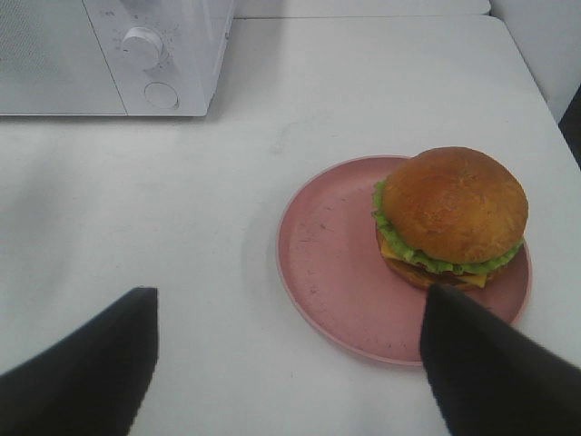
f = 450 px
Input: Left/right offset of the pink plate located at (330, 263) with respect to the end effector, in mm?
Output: Something like 41 millimetres right.
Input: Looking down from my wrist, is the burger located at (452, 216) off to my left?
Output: no
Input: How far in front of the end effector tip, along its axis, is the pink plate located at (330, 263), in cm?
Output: About 25.3 centimetres along the axis.
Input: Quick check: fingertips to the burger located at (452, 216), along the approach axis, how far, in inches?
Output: Estimated 7.6 inches.
